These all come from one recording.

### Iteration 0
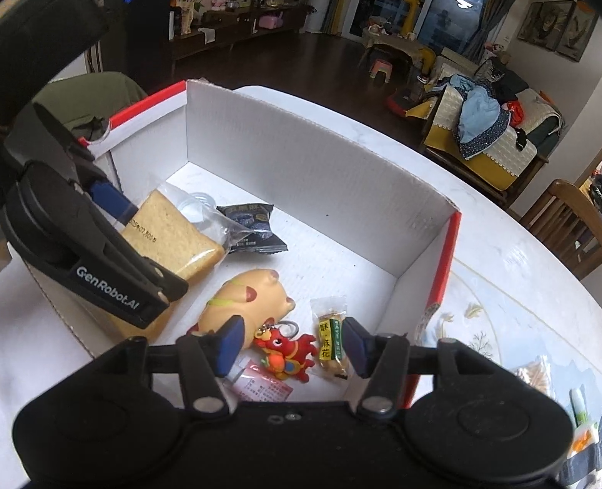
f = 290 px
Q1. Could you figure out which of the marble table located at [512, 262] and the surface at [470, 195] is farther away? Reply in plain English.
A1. For the marble table located at [512, 262] versus the surface at [470, 195], the deeper object is the surface at [470, 195].

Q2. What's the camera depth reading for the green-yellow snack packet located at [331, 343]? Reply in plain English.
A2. Measured from the camera, the green-yellow snack packet located at [331, 343] is 207 millimeters away.


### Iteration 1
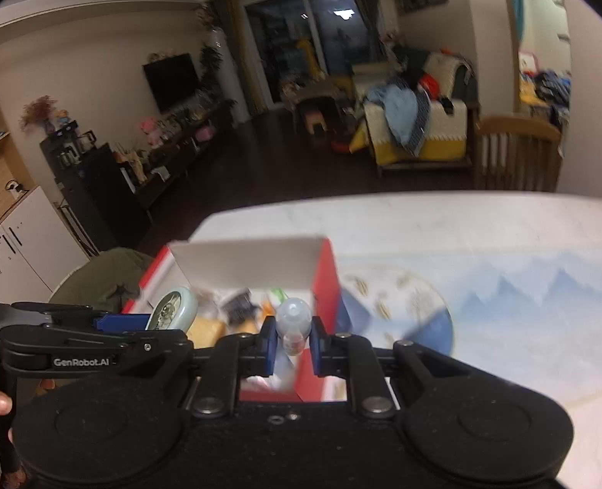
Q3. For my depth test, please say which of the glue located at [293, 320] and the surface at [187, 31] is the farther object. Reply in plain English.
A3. From the camera's viewpoint, the farther of the glue located at [293, 320] and the surface at [187, 31] is the surface at [187, 31].

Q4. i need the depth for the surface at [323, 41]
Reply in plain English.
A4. Judging by eye, the surface at [323, 41] is 3698 millimeters from the camera.

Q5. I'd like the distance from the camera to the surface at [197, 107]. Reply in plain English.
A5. In camera coordinates, the surface at [197, 107] has a depth of 3413 millimeters.

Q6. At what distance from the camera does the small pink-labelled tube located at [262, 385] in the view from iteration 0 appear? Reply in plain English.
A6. Measured from the camera, the small pink-labelled tube located at [262, 385] in the view from iteration 0 is 170 millimeters away.

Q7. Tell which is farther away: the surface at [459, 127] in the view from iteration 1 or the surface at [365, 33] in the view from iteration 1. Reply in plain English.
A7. Of the surface at [459, 127] in the view from iteration 1 and the surface at [365, 33] in the view from iteration 1, the one sitting further away is the surface at [365, 33] in the view from iteration 1.

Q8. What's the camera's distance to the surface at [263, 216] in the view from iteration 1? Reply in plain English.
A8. The estimated depth of the surface at [263, 216] in the view from iteration 1 from the camera is 644 millimeters.

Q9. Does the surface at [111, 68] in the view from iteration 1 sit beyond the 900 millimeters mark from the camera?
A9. yes

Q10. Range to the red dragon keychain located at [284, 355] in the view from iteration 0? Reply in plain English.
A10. Judging by eye, the red dragon keychain located at [284, 355] in the view from iteration 0 is 186 millimeters from the camera.

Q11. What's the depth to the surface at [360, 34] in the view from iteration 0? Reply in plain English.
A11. The depth of the surface at [360, 34] in the view from iteration 0 is 3496 millimeters.

